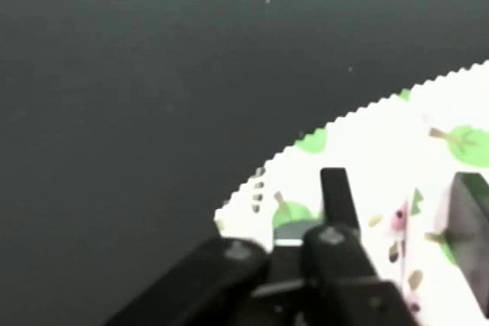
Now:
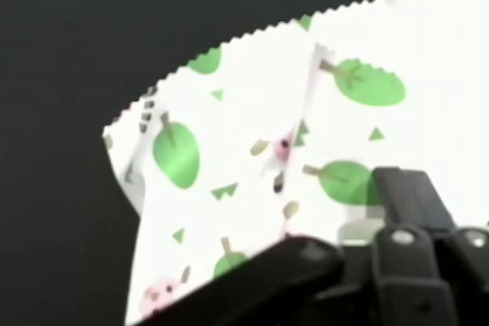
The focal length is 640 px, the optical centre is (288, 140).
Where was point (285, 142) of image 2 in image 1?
[400, 213]
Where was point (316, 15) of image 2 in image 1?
[415, 87]
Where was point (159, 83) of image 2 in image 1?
[266, 164]
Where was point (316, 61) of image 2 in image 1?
[426, 130]
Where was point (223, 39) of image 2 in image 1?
[329, 119]
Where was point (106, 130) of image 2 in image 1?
[218, 213]
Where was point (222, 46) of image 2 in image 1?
[327, 126]
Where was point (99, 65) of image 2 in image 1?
[209, 151]
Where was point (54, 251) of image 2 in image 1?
out of view
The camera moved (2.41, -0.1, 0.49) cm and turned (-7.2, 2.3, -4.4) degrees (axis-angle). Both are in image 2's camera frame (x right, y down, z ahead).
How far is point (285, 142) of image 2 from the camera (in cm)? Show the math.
Match in image 1: (400, 213)
Lens distortion: small
Without the rotation = (400, 213) rotated by (7.2, -2.3, 4.4) degrees = (370, 139)
Parallax in x = 370 - 285 = 85 px
Pixels from centre = 370 - 288 = 82 px
Depth = (focal length · move right - pixels from centre · move ahead) / parallax = (640 · 2.41 - 82 · 0.49) / 85 = (1542.4 - 40.18) / 85 = 1502.22 / 85 = 17.7 cm
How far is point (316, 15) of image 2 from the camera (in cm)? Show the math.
Match in image 1: (415, 87)
Lens distortion: small
Without the rotation = (415, 87) rotated by (7.2, -2.3, 4.4) degrees = (397, 15)
Parallax in x = 397 - 316 = 81 px
Pixels from centre = 397 - 288 = 109 px
Depth = (focal length · move right - pixels from centre · move ahead) / parallax = (640 · 2.41 - 109 · 0.49) / 81 = (1542.4 - 53.41) / 81 = 1488.99 / 81 = 18.4 cm
